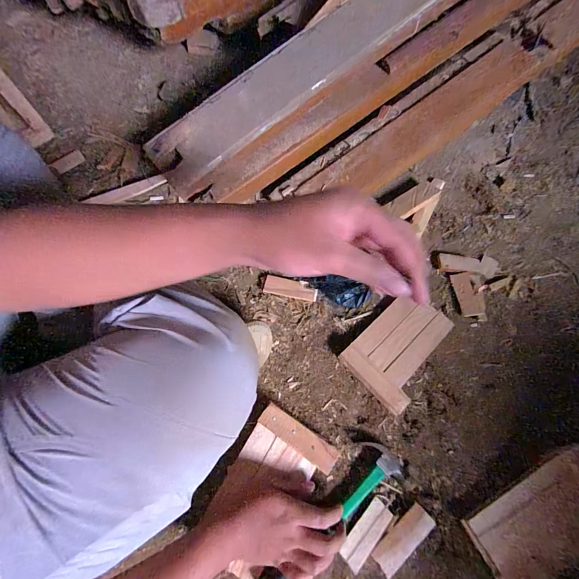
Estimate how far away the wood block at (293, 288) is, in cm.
60.1
